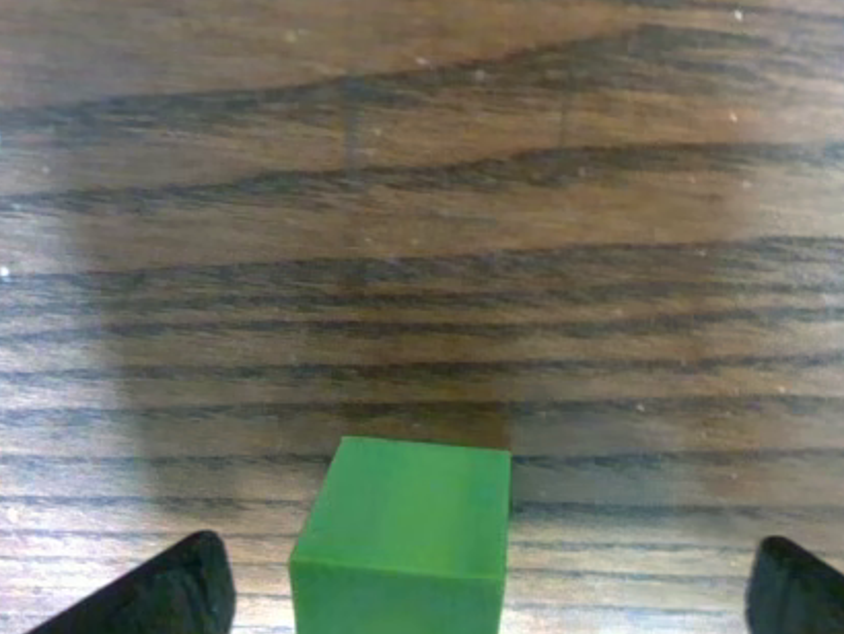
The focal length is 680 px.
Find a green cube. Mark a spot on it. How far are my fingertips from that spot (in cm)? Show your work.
Where the fingertips would meet: at (495, 570), depth: about 9.9 cm
Green cube: at (402, 573), depth: about 7.9 cm
Ahead = object depth - fingertip depth = 7.9 - 9.9 = -2.0 cm
Right of the fingertips: about -1.1 cm
Down from the fingertips: about -0.6 cm
Total distance = sqrt(ahead^2 + right^2 + down^2) = sqrt((-2.0)^2 + (-1.1)^2 + (-0.6)^2) = 2.4 cm
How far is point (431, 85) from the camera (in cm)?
7.8
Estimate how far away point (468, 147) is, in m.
0.081
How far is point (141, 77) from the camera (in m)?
0.079
